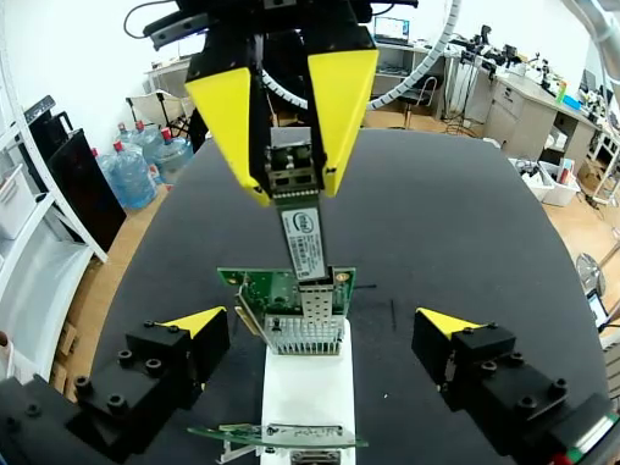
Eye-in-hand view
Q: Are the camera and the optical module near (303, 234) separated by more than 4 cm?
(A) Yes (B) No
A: (A) Yes
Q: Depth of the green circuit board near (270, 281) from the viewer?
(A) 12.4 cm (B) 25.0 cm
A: (A) 12.4 cm
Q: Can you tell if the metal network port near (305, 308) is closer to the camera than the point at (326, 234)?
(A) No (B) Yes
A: (B) Yes
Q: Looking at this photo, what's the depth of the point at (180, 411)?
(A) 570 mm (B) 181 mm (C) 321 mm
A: (B) 181 mm
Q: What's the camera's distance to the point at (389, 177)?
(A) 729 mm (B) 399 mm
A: (B) 399 mm
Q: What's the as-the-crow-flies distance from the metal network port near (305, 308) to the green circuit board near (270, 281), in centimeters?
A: 2.5 cm.
